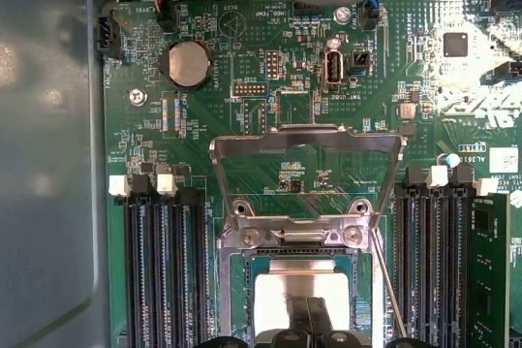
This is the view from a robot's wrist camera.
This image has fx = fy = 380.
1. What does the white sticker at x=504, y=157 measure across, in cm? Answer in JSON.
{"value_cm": 1.4}
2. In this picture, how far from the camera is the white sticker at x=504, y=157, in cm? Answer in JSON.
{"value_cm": 17.6}
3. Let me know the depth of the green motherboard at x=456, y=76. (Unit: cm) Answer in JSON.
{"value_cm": 17.5}
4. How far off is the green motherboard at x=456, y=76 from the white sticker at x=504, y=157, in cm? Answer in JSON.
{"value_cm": 4.4}
